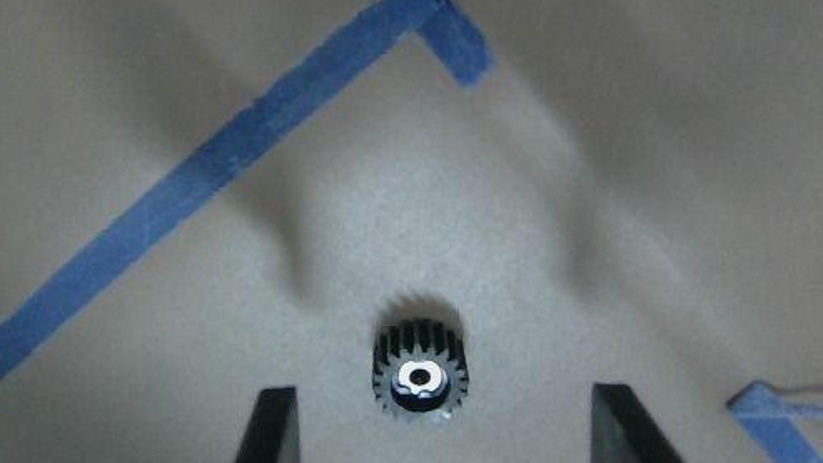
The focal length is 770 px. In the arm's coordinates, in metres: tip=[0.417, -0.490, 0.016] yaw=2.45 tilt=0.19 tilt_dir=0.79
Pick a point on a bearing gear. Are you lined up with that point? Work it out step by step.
Bearing gear: pixel (423, 373)
Spot straight below the gripper: (440, 387)
Gap right in the image: about -0.005 m
Gap up in the image: about 0.003 m
Image right, in the arm's axes = (cos(yaw), sin(yaw)) = (cos(2.45), sin(2.45)) = (-0.770, 0.638)
Image up, in the arm's axes = (-sin(yaw), cos(yaw)) = (-0.638, -0.770)
Move = gap right * image right + gap up * image up = -0.005 * (-0.770, 0.638) + 0.003 * (-0.638, -0.770) = (0.002, -0.005) m
Target = tip + move = (0.417, -0.490) + (0.002, -0.005) = (0.419, -0.495) m
Length of the move = sqrt(0.002^2 + (-0.005)^2) = 0.005 m
Lined up (within 0.02 m)? 0.005 < 0.02, so yes
